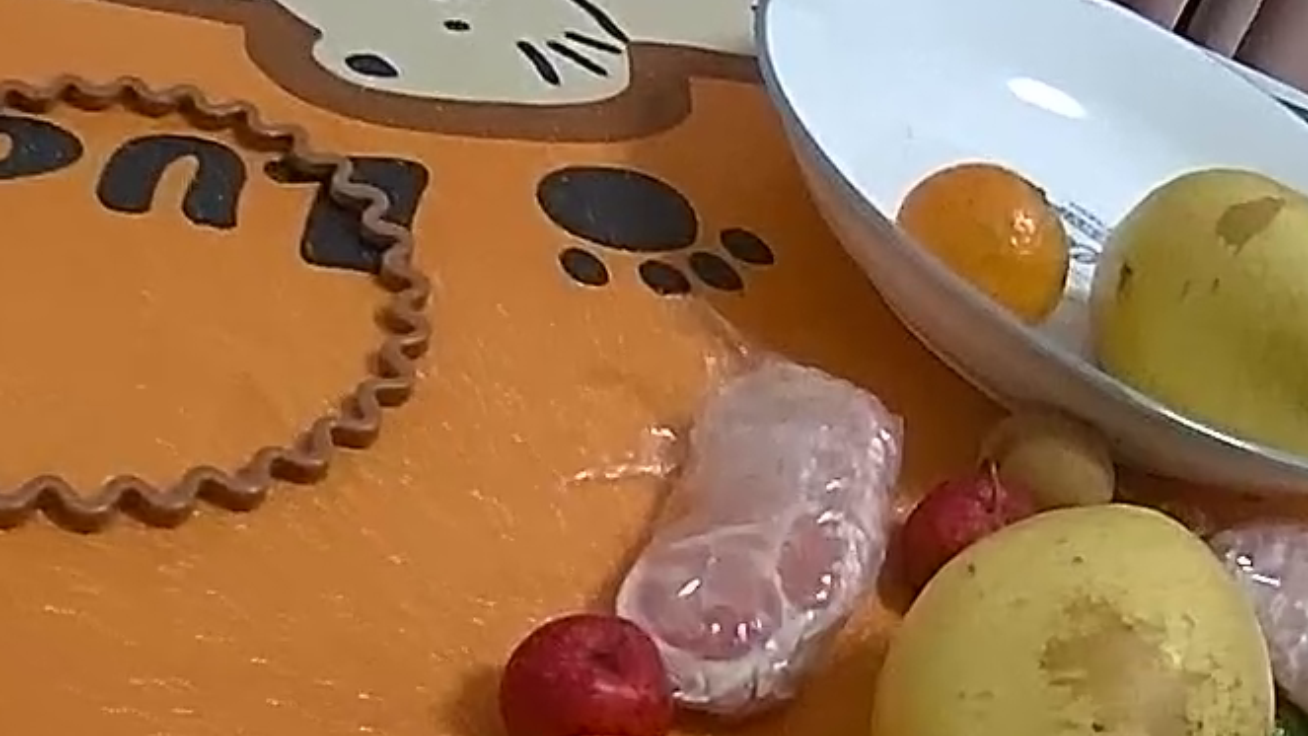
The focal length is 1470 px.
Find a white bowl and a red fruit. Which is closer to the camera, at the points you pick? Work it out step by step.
White bowl: pixel (906, 64), depth ≈ 37.7 cm
Red fruit: pixel (588, 669), depth ≈ 20.6 cm
Depths: 20.6 < 37.7
Closer: red fruit
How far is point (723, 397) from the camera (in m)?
0.272
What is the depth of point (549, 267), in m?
0.304
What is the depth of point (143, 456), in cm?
23.5
